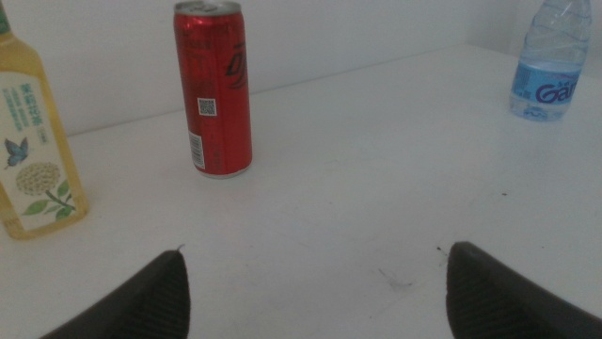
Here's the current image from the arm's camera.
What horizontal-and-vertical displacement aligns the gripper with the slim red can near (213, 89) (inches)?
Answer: left: 3 inches; up: 0 inches
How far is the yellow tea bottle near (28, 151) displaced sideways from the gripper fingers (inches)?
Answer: left: 8 inches
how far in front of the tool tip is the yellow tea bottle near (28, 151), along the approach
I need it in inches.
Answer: 7 inches
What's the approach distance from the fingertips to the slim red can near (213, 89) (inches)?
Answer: 10 inches
